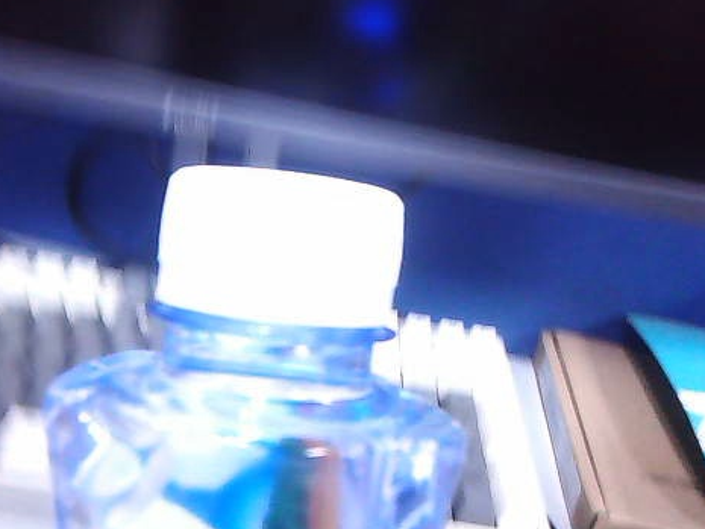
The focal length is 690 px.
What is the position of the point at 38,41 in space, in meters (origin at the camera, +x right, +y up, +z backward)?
(-0.136, 0.097, -0.290)

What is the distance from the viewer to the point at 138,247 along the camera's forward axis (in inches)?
19.75

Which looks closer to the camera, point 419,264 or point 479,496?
point 479,496

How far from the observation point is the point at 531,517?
0.323 m

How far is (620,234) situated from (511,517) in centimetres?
21.5

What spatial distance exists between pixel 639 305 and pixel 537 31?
10.45 inches

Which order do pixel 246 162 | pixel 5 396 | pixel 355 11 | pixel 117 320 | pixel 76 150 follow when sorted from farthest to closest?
pixel 76 150, pixel 246 162, pixel 117 320, pixel 5 396, pixel 355 11

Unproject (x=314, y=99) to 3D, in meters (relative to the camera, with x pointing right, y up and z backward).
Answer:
(-0.016, 0.072, -0.295)

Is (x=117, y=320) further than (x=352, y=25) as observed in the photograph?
Yes

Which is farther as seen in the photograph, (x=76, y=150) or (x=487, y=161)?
(x=76, y=150)

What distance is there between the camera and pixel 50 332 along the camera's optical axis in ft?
1.151

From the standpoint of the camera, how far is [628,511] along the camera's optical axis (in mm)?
353

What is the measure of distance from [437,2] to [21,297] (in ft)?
0.862

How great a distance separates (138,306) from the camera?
379 millimetres

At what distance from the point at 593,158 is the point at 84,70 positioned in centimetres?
22.4

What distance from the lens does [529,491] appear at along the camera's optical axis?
333mm

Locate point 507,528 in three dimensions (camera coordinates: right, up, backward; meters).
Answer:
(0.068, -0.117, -0.316)

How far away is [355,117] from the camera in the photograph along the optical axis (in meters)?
0.298

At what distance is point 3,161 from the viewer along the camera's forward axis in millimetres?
476

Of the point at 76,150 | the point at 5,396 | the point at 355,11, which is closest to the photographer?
the point at 355,11

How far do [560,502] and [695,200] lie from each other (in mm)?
178

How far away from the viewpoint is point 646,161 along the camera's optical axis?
0.301 meters

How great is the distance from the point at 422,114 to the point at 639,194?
101mm
